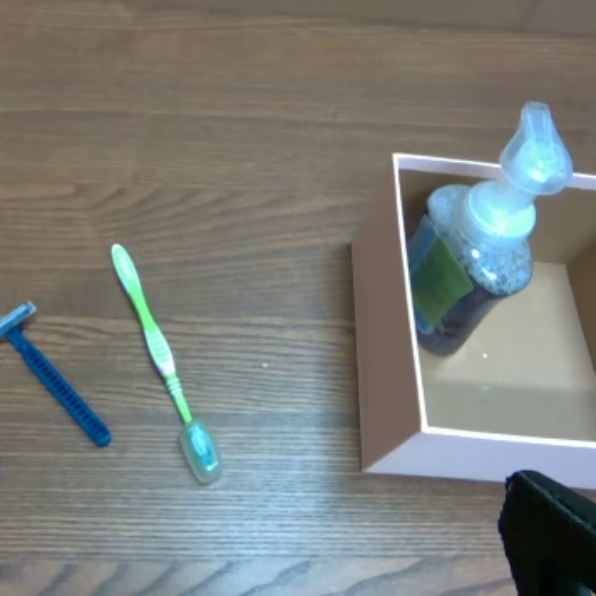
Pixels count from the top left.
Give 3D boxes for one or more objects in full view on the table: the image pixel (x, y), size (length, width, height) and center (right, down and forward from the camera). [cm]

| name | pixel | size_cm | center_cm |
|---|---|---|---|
| green toothbrush | [198, 447] | [18.5, 1.8, 2.3] | [-9.3, 3.6, 36.3] |

